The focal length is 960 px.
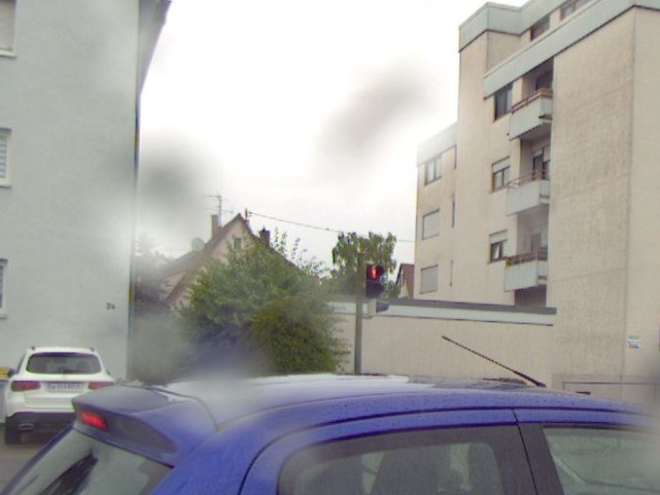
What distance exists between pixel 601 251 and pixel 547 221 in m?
3.84

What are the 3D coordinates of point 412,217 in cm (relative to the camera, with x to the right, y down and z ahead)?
(458, -151, 5244)

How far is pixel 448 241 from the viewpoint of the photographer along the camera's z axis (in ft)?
138

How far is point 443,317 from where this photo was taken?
20.1m

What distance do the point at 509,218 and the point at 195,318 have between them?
66.9ft

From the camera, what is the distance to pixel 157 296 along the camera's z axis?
212 ft

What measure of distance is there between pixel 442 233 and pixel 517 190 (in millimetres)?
13307

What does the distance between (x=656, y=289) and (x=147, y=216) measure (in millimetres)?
42144

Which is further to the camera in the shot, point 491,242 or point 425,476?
point 491,242

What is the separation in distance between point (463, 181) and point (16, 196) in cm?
2388

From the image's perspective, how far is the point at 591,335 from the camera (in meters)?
30.1

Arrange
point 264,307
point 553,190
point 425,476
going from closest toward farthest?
point 425,476
point 264,307
point 553,190

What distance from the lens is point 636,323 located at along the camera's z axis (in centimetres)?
2885

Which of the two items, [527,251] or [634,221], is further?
[527,251]

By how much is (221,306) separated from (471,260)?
22991 millimetres

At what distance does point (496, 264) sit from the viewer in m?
37.4

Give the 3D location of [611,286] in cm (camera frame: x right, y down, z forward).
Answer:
(876, 113, 2924)

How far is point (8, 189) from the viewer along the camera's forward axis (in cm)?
2072

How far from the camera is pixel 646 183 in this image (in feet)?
96.5

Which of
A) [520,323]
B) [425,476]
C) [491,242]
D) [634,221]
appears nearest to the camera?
[425,476]

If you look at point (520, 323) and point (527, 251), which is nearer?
point (520, 323)

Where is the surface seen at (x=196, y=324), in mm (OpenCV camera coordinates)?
(-2456, 1397, 17995)

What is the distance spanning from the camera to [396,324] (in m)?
19.8
